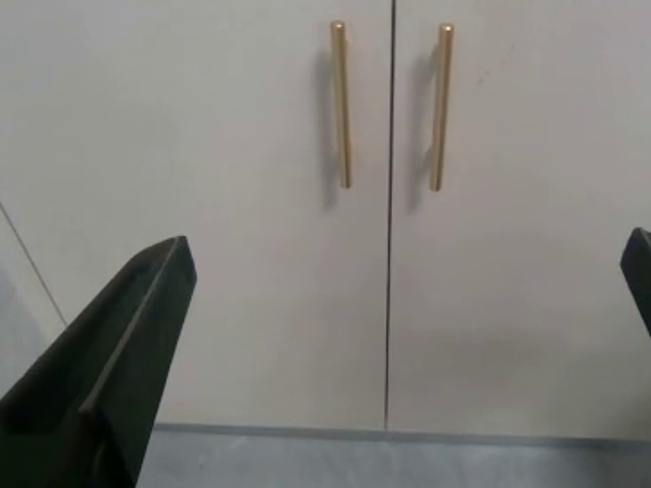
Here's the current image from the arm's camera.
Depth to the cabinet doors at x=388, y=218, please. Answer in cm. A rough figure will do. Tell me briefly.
Maybe 59 centimeters.

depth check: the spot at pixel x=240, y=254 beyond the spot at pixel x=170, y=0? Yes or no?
yes

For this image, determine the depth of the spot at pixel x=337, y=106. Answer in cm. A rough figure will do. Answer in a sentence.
The spot at pixel x=337, y=106 sits about 48 centimeters away.

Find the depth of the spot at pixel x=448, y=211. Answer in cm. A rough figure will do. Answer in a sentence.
It's 58 centimeters away.

